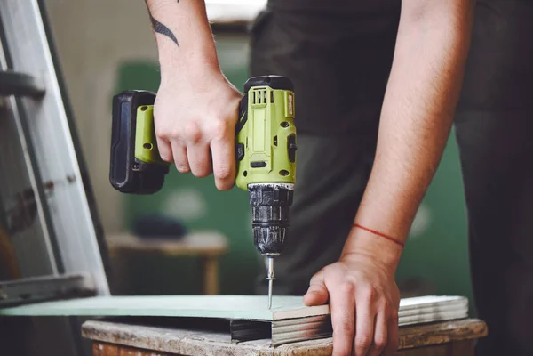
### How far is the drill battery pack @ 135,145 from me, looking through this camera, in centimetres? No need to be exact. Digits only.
122

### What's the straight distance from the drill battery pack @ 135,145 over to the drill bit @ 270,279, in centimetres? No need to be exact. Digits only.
24

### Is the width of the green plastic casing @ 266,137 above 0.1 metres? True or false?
false

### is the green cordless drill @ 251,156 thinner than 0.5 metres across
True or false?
true

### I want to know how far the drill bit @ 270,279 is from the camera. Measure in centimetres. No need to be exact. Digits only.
111

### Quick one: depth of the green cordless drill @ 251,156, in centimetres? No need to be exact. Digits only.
111

